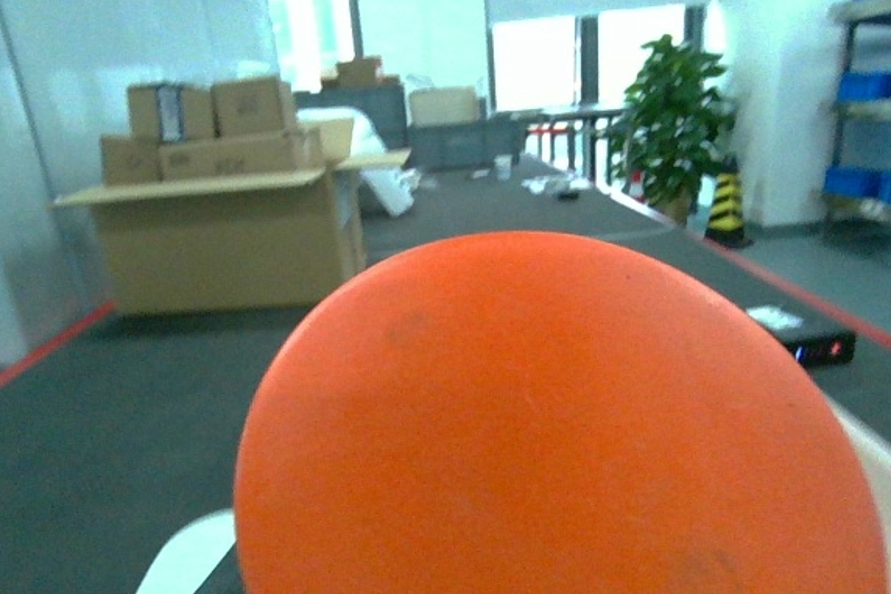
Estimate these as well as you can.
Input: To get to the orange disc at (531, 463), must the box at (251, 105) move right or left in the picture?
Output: right
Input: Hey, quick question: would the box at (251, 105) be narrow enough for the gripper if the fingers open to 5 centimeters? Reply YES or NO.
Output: NO.
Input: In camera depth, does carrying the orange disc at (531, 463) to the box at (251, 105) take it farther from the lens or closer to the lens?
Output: farther
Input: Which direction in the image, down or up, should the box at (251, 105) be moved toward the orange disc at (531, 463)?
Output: down
